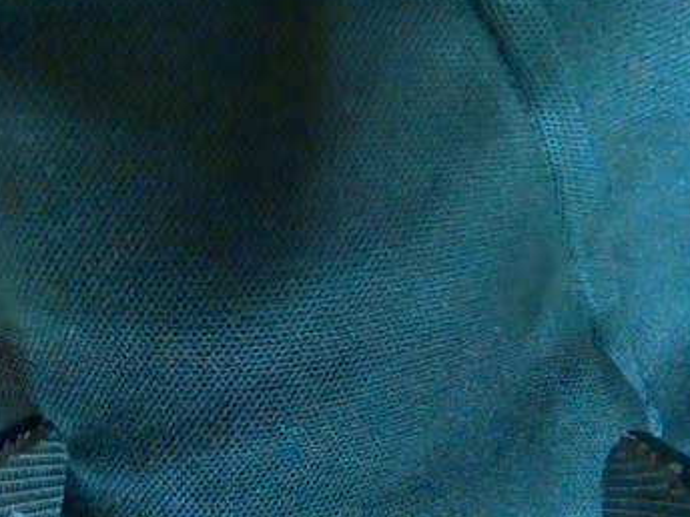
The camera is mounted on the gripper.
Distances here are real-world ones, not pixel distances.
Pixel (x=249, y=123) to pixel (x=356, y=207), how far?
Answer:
0.8 in
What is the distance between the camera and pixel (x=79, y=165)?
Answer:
About 3.4 in.
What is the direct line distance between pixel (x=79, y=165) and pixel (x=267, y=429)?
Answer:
They're about 1.8 in apart.
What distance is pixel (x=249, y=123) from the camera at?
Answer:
3.7 in.
